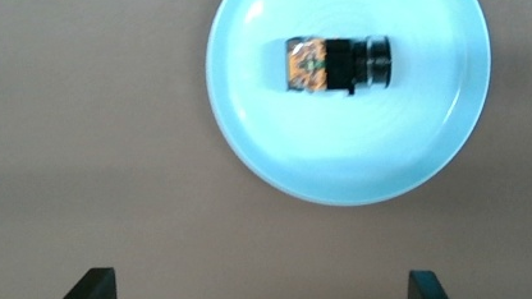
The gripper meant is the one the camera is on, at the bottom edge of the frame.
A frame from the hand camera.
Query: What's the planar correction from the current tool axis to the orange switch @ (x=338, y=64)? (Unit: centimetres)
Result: 3.8 cm right / 7.8 cm up
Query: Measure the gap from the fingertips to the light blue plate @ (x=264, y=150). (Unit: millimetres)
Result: 183 mm
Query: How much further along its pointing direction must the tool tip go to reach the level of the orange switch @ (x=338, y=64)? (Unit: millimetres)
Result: 155 mm
